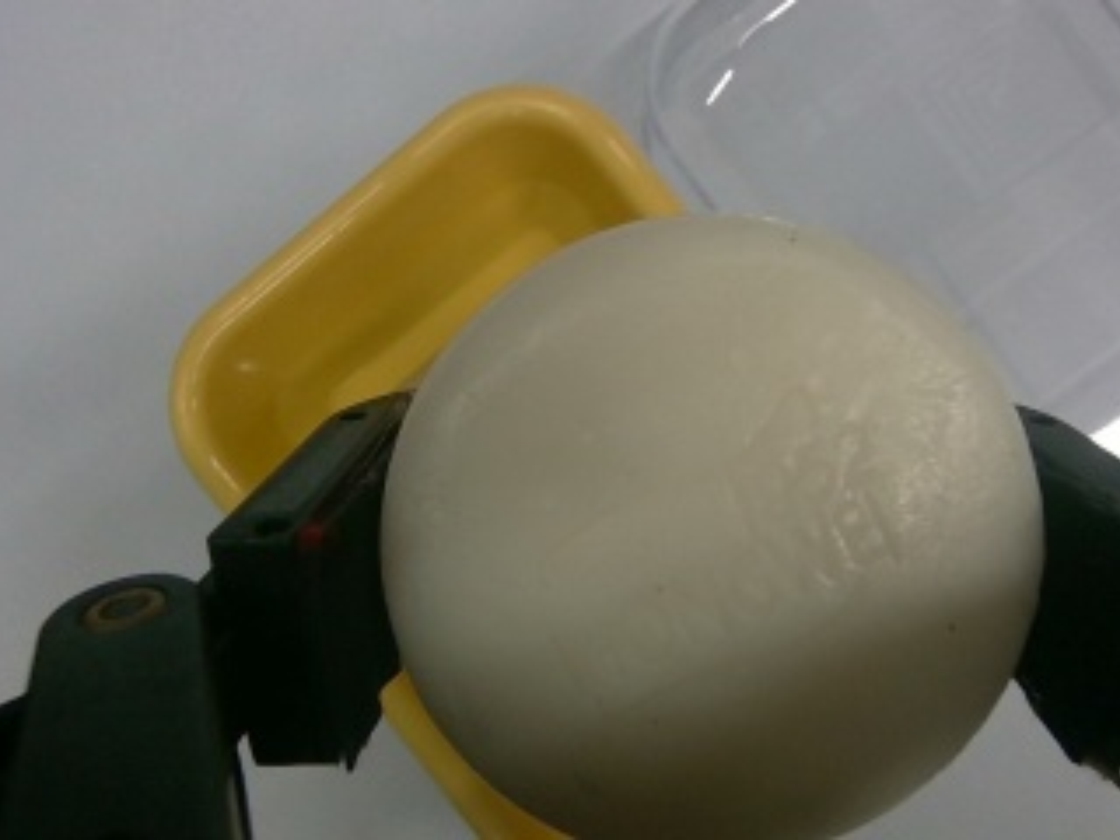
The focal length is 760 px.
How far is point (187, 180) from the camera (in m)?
0.17
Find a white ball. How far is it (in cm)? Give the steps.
Pixel: (715, 523)
Edge pixels: (386, 526), (1041, 526)
Apparent size = 1041 - 386 = 655 px
Physical size: about 6.3 cm
Distance = focal length * physical size / apparent size = 760 * 6.3 / 655 = 7.3 cm
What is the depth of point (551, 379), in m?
0.07
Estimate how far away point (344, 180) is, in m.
0.17
